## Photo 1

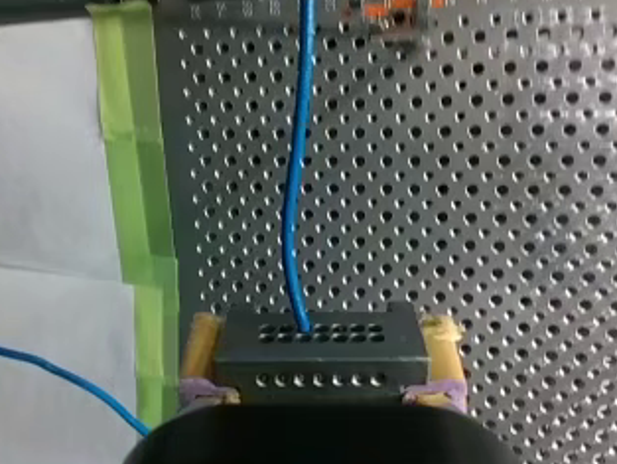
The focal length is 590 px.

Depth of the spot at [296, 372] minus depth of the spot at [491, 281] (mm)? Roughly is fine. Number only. -322
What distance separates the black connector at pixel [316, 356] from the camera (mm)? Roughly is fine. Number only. 106
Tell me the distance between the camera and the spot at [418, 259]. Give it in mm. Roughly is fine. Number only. 437
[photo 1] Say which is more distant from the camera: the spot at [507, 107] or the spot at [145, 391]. spot at [145, 391]
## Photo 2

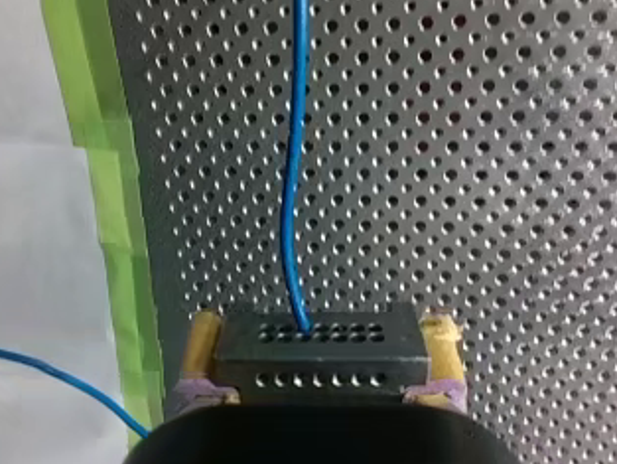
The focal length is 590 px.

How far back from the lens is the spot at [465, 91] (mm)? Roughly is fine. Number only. 384
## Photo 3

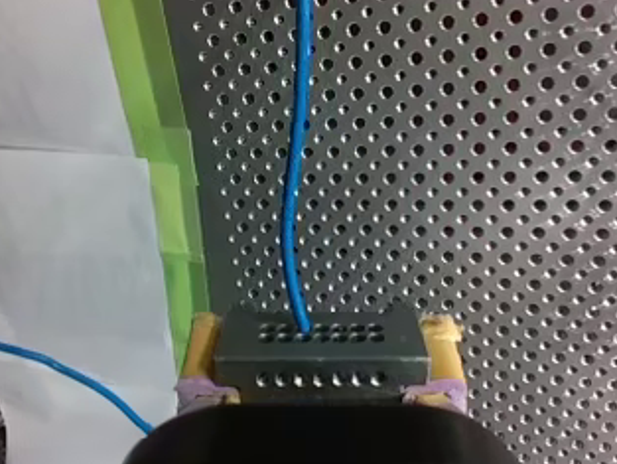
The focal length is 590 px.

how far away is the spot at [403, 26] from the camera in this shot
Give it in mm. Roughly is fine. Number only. 382
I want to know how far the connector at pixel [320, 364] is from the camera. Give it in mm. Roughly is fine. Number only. 105
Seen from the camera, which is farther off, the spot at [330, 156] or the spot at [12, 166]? spot at [12, 166]
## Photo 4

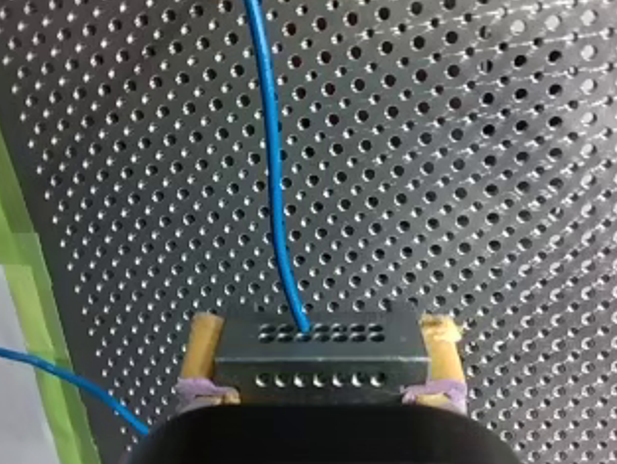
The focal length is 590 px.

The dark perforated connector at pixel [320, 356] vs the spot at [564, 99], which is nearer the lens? dark perforated connector at pixel [320, 356]
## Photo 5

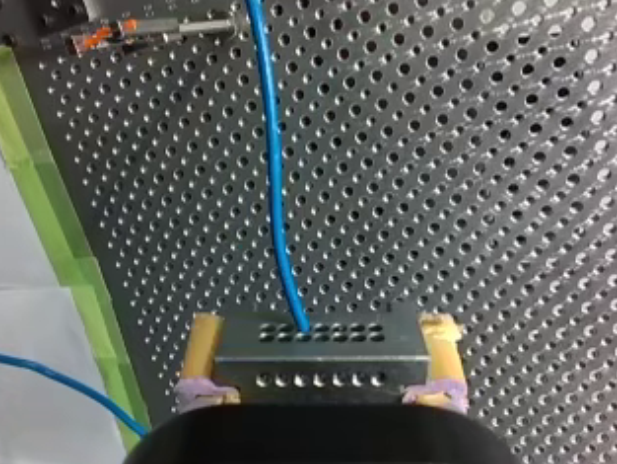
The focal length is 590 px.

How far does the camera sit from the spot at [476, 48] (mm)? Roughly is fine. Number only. 404
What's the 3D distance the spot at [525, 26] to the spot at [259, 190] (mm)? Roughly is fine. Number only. 227
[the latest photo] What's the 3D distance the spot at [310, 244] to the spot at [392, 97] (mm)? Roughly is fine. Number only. 136
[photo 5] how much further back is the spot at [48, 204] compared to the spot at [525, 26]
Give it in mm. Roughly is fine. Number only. 158
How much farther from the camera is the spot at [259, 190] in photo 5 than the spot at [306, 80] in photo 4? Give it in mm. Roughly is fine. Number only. 87
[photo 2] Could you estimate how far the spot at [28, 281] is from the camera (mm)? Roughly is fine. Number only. 539
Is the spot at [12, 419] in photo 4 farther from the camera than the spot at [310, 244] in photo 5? yes
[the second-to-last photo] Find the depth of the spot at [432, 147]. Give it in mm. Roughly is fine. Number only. 395
